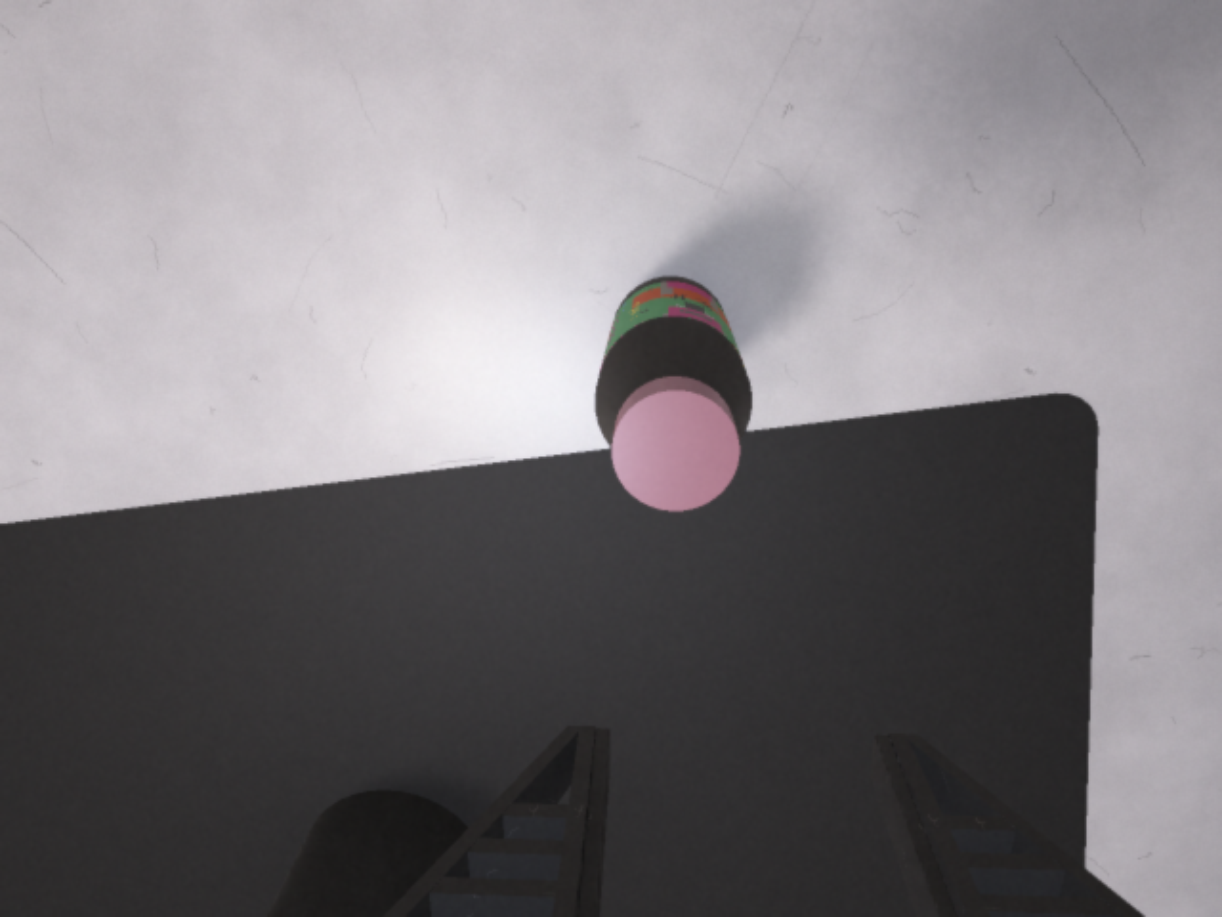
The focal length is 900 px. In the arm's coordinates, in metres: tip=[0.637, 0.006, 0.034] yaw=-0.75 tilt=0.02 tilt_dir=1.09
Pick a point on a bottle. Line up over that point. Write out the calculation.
Bottle: at (673, 396)
Spot straight below the gripper: (698, 433)
Error right in the image ~ -0.007 m
Error up in the image ~ 0.009 m
Image right, in the arm's axes = (cos(yaw), sin(yaw)) = (cos(-0.75), sin(-0.75)) = (0.732, -0.682)
Image up, in the arm's axes = (-sin(yaw), cos(yaw)) = (0.682, 0.732)
Move = error right * image right + error up * image up = -0.007 * (0.732, -0.682) + 0.009 * (0.682, 0.732) = (0.001, 0.011) m
Target = tip + move = (0.637, 0.006) + (0.001, 0.011) = (0.638, 0.017) m
Length of the move = sqrt(0.001**2 + 0.011**2) = 0.011 m
Already lined up (within 0.02 m)? 0.011 < 0.02, so yes
